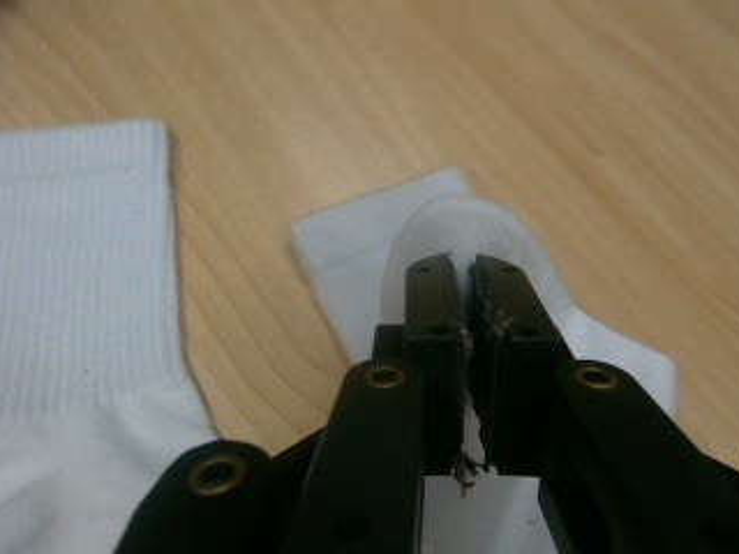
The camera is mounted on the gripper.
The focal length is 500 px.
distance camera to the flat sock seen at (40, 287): 17cm
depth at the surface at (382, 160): 20cm
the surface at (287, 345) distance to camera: 17cm
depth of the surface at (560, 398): 7cm
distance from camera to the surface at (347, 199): 19cm
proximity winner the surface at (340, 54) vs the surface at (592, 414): the surface at (592, 414)
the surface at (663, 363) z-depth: 18cm
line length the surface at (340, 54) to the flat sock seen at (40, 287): 15cm
